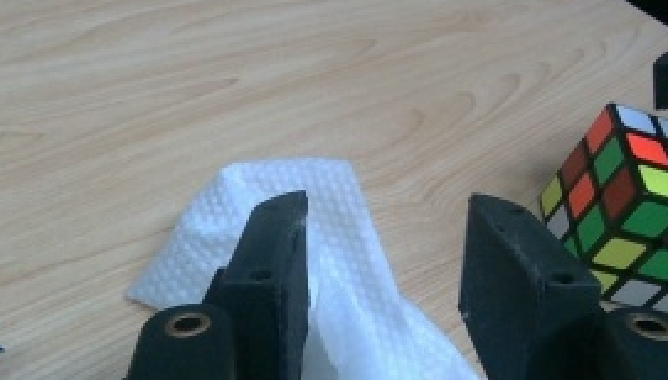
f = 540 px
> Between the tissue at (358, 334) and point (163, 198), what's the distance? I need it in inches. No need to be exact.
Approximately 4in.
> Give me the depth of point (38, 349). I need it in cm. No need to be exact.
Roughly 15cm from the viewpoint.
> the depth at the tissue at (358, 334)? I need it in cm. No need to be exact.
Somewhere near 16cm.
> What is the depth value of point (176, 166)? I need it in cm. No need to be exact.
Approximately 21cm.
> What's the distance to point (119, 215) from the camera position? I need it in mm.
Point (119, 215) sits about 192mm away.
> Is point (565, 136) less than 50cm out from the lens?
yes
